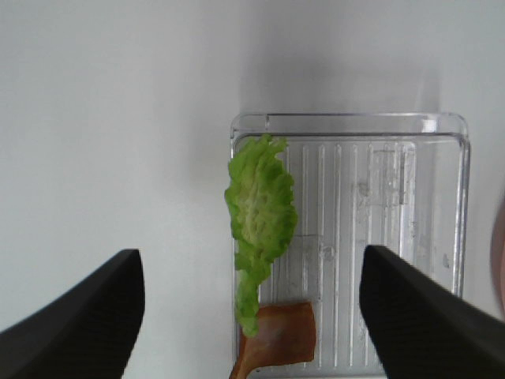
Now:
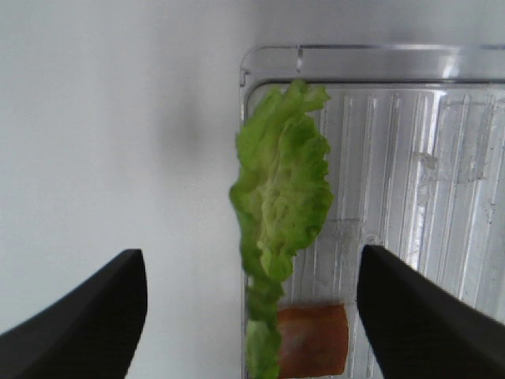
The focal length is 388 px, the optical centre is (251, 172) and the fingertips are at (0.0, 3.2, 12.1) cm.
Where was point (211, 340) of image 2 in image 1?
[208, 336]
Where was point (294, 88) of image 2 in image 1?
[263, 137]
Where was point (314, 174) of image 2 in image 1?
[283, 200]
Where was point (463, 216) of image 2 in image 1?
[393, 231]
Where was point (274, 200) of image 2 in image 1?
[254, 216]
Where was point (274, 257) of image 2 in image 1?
[256, 261]
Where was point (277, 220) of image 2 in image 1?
[257, 232]
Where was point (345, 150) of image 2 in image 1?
[305, 184]
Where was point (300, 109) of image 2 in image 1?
[268, 150]
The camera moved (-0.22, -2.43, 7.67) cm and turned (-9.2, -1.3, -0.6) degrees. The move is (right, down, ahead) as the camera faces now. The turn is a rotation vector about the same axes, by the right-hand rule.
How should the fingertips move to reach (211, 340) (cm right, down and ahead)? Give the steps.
Match in image 1: (208, 336)
Lens distortion: small
Without the rotation = (208, 336) rotated by (9.2, 1.3, 0.6) degrees = (218, 266)
Disparity in y = 266 - 340 = -74 px
Pixels from centre = 266 - 172 = 94 px
Depth = (focal length * move down - pixels from centre * move ahead) / disparity = (388 * (-2.43) - 94 * 7.67) / (-74) = (-942.84 - 720.98) / (-74) = -1663.82 / (-74) = 22.5 cm
Right of the camera = (x - centre x) * depth / focal length = (211 - 251) * 22.5 / 388 = -2.3 cm
Down from the camera = (y - centre y) * depth / focal length = (340 - 172) * 22.5 / 388 = 9.7 cm
From the fingertips = (right, down, depth) - fingertips = (-2.3, 9.7, 22.5) - (0.0, 3.2, 12.1) = (-2.3, 6.5, 10.4) cm
Would the fingertips close on that exact spot? no
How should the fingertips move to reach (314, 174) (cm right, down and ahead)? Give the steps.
Match in image 1: (283, 200)
Lens distortion: small
Without the rotation = (283, 200) rotated by (9.2, 1.3, 0.6) degrees = (292, 138)
Disparity in y = 138 - 174 = -36 px
Pixels from centre = 138 - 172 = -34 px
Depth = (focal length * move down - pixels from centre * move ahead) / disparity = (388 * (-2.43) - (-34) * 7.67) / (-36) = (-942.84 - (-260.78)) / (-36) = -682.06 / (-36) = 18.9 cm
Right of the camera = (x - centre x) * depth / focal length = (314 - 251) * 18.9 / 388 = 3.1 cm
Down from the camera = (y - centre y) * depth / focal length = (174 - 172) * 18.9 / 388 = 0.1 cm
From the fingertips = (right, down, depth) - fingertips = (3.1, 0.1, 18.9) - (0.0, 3.2, 12.1) = (3.1, -3.1, 6.8) cm
Would the fingertips close on that exact spot? no
